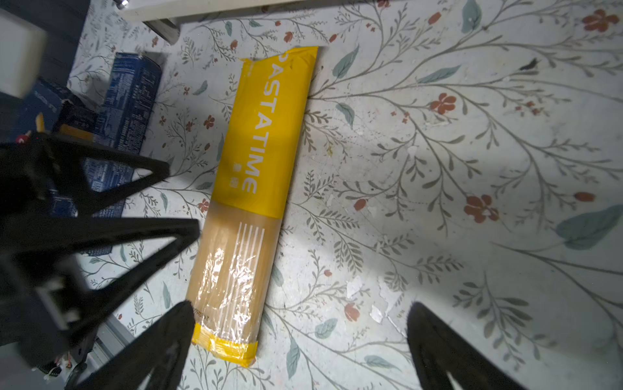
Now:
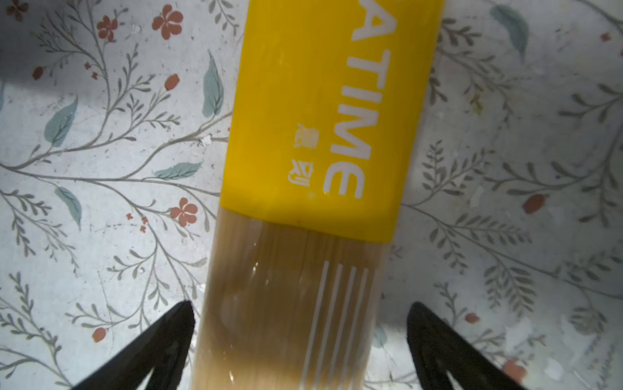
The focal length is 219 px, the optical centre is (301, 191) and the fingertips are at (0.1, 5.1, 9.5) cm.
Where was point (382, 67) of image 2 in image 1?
[265, 139]
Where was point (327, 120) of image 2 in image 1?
[244, 160]
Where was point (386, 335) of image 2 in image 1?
[283, 279]
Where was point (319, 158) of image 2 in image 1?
[240, 176]
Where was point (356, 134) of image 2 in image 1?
[254, 166]
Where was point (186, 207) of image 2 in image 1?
[204, 203]
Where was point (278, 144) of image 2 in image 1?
[225, 171]
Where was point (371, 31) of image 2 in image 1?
[262, 125]
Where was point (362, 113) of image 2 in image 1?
[257, 157]
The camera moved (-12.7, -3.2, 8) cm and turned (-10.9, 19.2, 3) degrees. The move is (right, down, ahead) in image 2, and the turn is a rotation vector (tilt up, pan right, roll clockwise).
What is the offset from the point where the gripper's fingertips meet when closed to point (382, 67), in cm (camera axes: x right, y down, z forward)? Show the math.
Same point in image 1: (265, 139)
Lens distortion: small
Corrected for the turn = (265, 139) rotated by (10.9, -19.2, -3) degrees = (171, 86)
Parallax in x = 171 − 382 = -211 px
Pixels from centre = 171 − 301 = -130 px
Depth = (focal length × move right − pixels from centre × move ahead) ÷ parallax = (219 × (-12.7) − (-130) × 8) ÷ (-211) = (-2781.3 − (-1040)) ÷ (-211) = -1741.3 ÷ (-211) = 8.3 cm
Right of the camera ≈ 3.1 cm
Down from the camera ≈ -4.4 cm
Offset = (right, down, depth) − fingertips = (3.1, -4.4, 8.3) − (0.1, 5.1, 9.5) = (3.0, -9.5, -1.2) cm
Between the fingers? no
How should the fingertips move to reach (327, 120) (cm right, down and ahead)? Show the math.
Same point in image 1: (244, 160)
Lens distortion: small
Corrected for the turn = (244, 160) rotated by (10.9, -19.2, -3) degrees = (145, 112)
Parallax in x = 145 − 327 = -182 px
Pixels from centre = 145 − 301 = -156 px
Depth = (focal length × move right − pixels from centre × move ahead) ÷ parallax = (219 × (-12.7) − (-156) × 8) ÷ (-182) = (-2781.3 − (-1248)) ÷ (-182) = -1533.3 ÷ (-182) = 8.4 cm
Right of the camera ≈ 1.0 cm
Down from the camera ≈ -2.5 cm
Offset = (right, down, depth) − fingertips = (1.0, -2.5, 8.4) − (0.1, 5.1, 9.5) = (0.9, -7.6, -1.1) cm
Between the fingers? no
